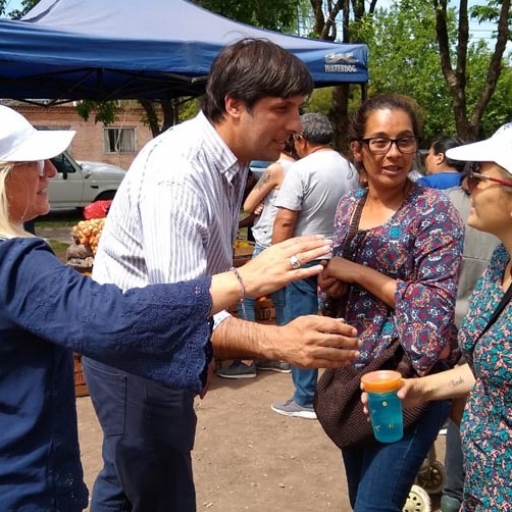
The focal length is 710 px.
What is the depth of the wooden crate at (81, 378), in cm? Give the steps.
Edges: (76, 354), (82, 397)
Actual size ≈ 33.4 cm
Apparent size = √((82 - 76)² + (397 - 354)²) = 43 px
Depth = focal length · actual size / apparent size = 710 · 33.4 / 43 = 551.5 cm
